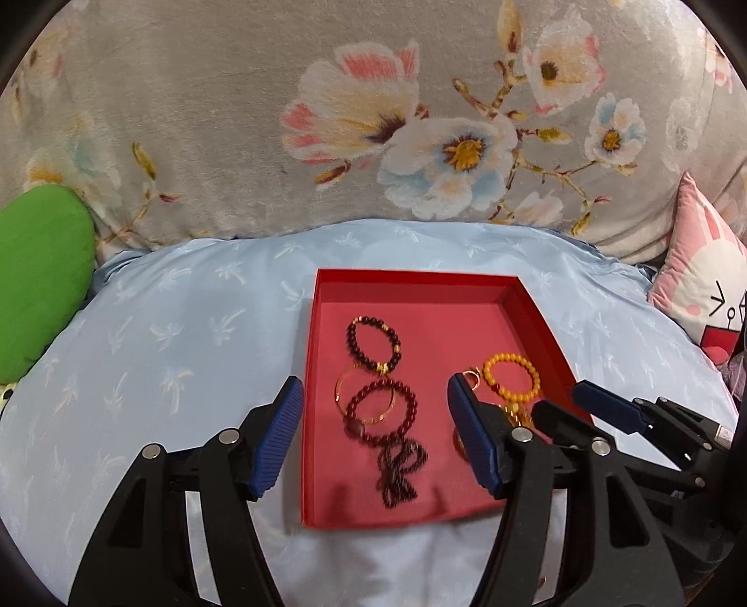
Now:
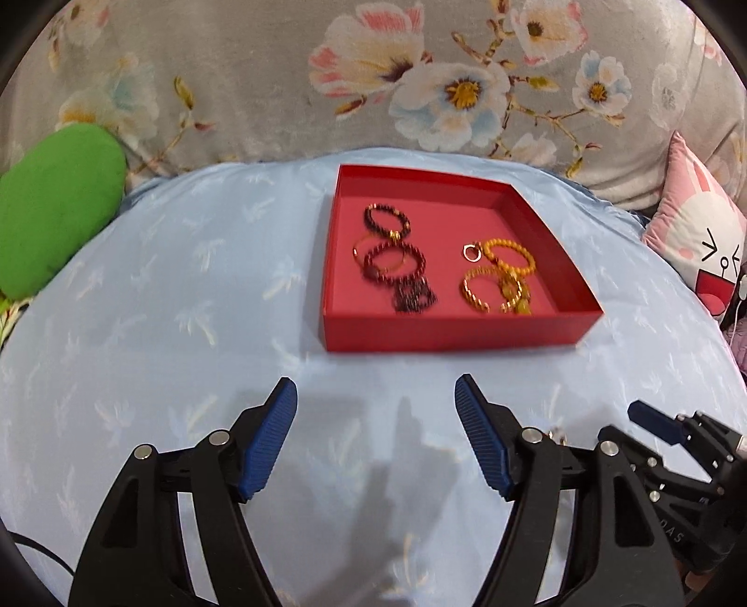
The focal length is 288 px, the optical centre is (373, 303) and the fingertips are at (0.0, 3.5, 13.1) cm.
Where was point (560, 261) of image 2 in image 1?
[565, 381]
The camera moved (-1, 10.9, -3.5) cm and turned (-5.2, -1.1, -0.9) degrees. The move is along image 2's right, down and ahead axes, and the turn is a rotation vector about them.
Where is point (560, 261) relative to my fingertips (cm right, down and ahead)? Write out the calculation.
Same point in image 1: (565, 381)
Lens distortion: too large to triangulate
Estimated depth ~ 25.8 cm
Right of the camera ~ 19.9 cm
Down from the camera ~ -4.4 cm
Offset = (right, down, depth) - fingertips = (19.9, -4.4, 25.8) - (0.0, 3.5, 13.1) = (19.9, -7.9, 12.7) cm
Would closing now pinch that exact spot? no
